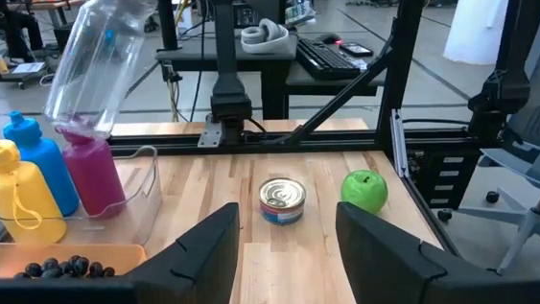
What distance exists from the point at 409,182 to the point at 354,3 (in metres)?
6.660

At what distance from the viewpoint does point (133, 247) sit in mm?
420

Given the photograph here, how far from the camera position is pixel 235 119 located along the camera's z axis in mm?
720

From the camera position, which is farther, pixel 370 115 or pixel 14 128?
pixel 370 115

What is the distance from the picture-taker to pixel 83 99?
1.280 feet

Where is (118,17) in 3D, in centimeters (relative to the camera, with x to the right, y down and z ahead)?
(-18.4, -16.3, 37.3)

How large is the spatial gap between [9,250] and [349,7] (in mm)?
6706

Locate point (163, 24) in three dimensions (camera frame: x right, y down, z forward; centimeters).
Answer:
(-34.9, -41.7, 101.2)

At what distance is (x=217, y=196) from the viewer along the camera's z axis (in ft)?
2.015

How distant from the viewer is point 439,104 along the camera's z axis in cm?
315.5

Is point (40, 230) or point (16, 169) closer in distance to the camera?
point (16, 169)

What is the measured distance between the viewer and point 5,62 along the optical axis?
3806 millimetres

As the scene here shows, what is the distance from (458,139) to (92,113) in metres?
0.775

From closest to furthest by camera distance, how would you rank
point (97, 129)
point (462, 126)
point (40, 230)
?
point (97, 129) → point (40, 230) → point (462, 126)

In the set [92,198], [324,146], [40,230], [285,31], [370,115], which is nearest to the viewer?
[40,230]

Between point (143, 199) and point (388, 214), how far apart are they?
45.1 cm

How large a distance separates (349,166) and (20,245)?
609mm

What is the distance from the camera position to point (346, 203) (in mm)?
105

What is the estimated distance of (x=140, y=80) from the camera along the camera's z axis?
12.444ft

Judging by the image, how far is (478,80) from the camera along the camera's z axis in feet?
12.180

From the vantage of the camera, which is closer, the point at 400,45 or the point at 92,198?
the point at 92,198

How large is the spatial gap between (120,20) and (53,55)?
4.843 metres

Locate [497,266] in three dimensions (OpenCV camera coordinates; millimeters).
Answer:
(1090, 548, 1492)
